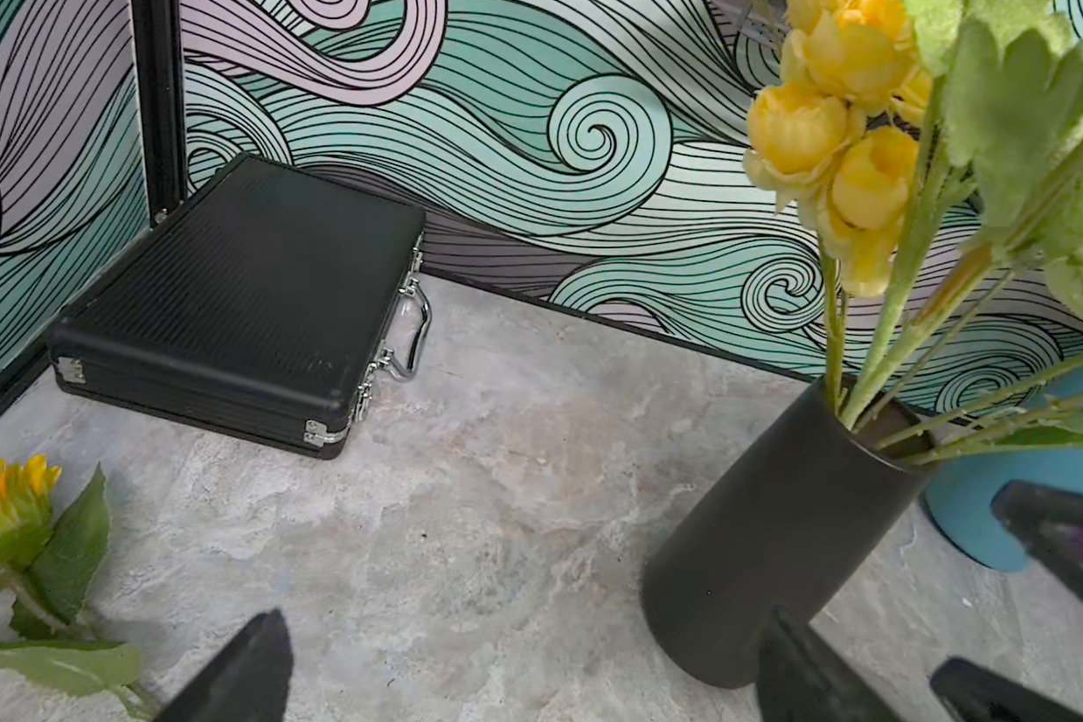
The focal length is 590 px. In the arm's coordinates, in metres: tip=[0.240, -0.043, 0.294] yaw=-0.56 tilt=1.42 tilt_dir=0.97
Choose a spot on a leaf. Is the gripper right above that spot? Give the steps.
Leaf: at (75, 666)
Going straight down, the gripper lands: below the picture
Error right in the picture ≈ -0.155 m
Error up in the picture ≈ 0.088 m
Picture right, in the arm's axes = (cos(yaw), sin(yaw)) = (cos(-0.56), sin(-0.56)) = (0.847, -0.531)
Picture up, in the arm's axes = (-sin(yaw), cos(yaw)) = (0.531, 0.847)
Move = error right * picture right + error up * picture up = -0.155 * (0.847, -0.531) + 0.088 * (0.531, 0.847) = (-0.085, 0.157) m
Target = tip + move = (0.240, -0.043) + (-0.085, 0.157) = (0.155, 0.114) m
Distance to move = sqrt((-0.085)^2 + 0.157^2) = 0.179 m
Lined up (within 0.02 m)? 0.179 >= 0.02, so no
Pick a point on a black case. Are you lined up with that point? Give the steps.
Black case: at (227, 331)
Going straight down, the gripper lands: below the picture
Error right in the picture ≈ -0.162 m
Error up in the picture ≈ 0.292 m
Picture right, in the arm's axes = (cos(yaw), sin(yaw)) = (cos(-0.56), sin(-0.56)) = (0.847, -0.531)
Picture up, in the arm's axes = (-sin(yaw), cos(yaw)) = (0.531, 0.847)
Move = error right * picture right + error up * picture up = -0.162 * (0.847, -0.531) + 0.292 * (0.531, 0.847) = (0.018, 0.333) m
Target = tip + move = (0.240, -0.043) + (0.018, 0.333) = (0.258, 0.290) m
Distance to move = sqrt(0.018^2 + 0.333^2) = 0.333 m
Lined up (within 0.02 m)? 0.333 >= 0.02, so no
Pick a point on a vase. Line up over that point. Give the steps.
Vase: at (774, 538)
Going straight down, the gripper lands: below the picture
Error right in the picture ≈ 0.203 m
Error up in the picture ≈ 0.154 m
Picture right, in the arm's axes = (cos(yaw), sin(yaw)) = (cos(-0.56), sin(-0.56)) = (0.847, -0.531)
Picture up, in the arm's axes = (-sin(yaw), cos(yaw)) = (0.531, 0.847)
Move = error right * picture right + error up * picture up = 0.203 * (0.847, -0.531) + 0.154 * (0.531, 0.847) = (0.254, 0.023) m
Target = tip + move = (0.240, -0.043) + (0.254, 0.023) = (0.494, -0.020) m
Distance to move = sqrt(0.254^2 + 0.023^2) = 0.255 m
Lined up before the move (within 0.02 m)? 0.255 >= 0.02, so no
